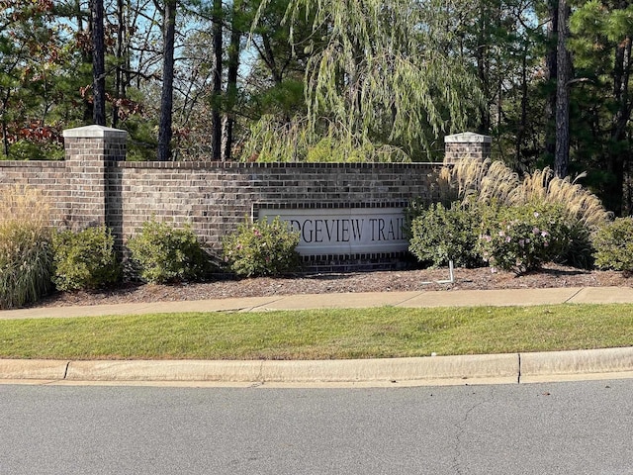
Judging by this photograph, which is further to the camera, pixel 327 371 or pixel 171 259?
pixel 171 259

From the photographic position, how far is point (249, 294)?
10.6 m

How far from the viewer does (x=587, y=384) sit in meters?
6.37

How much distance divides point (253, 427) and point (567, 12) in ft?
69.0

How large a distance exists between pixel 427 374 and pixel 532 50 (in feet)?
66.5

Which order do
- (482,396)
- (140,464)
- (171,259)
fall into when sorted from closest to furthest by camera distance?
(140,464)
(482,396)
(171,259)

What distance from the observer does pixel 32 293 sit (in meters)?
11.0

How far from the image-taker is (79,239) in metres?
11.4

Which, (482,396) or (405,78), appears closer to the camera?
(482,396)

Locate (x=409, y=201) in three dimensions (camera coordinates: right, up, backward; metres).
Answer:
(1.66, 0.64, -12.77)

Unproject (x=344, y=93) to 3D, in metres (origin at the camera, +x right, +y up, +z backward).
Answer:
(0.66, 3.36, -16.72)

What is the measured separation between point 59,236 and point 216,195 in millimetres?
2572

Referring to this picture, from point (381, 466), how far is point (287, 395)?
182 centimetres

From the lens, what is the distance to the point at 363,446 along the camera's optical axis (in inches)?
199

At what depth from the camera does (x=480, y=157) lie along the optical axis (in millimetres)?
13531

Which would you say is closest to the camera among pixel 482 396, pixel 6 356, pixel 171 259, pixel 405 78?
pixel 482 396

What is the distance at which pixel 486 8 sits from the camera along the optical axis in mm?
25422

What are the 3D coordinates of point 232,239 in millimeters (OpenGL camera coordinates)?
(-1358, -40, -11648)

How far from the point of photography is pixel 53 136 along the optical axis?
861 inches

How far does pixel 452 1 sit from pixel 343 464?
63.9 ft

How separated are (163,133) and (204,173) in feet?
33.0

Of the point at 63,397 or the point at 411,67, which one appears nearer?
the point at 63,397

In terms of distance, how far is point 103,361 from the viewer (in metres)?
7.26
